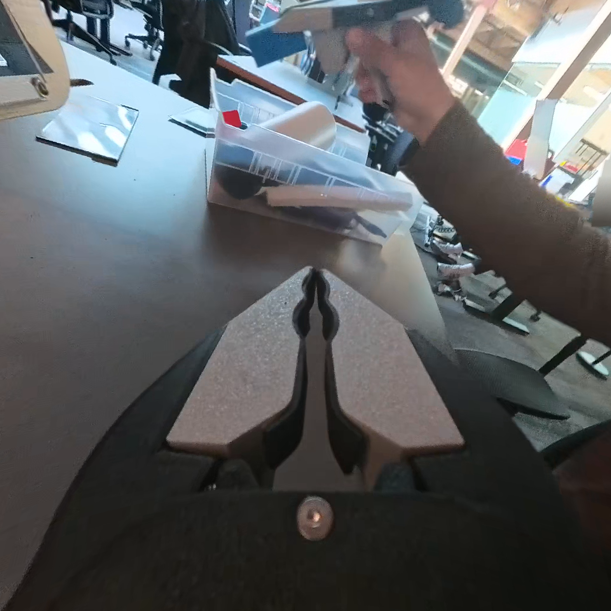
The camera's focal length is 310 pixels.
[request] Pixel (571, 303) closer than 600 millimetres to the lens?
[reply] yes
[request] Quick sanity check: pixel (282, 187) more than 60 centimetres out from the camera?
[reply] no
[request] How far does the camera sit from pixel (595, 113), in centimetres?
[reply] approximately 418.3 centimetres
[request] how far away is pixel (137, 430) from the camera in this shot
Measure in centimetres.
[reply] approximately 6.9 centimetres
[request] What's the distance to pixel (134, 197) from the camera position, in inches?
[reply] approximately 12.9 inches
